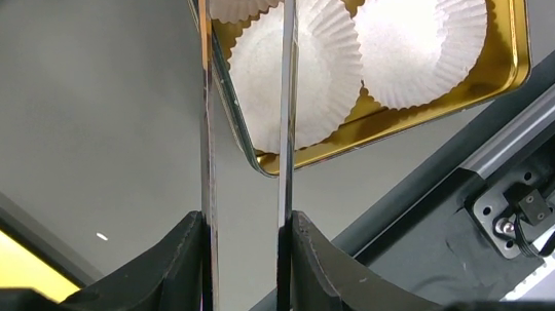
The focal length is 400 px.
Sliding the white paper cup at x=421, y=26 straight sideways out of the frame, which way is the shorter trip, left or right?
Right.

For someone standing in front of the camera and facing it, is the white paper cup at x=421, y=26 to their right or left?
Left.

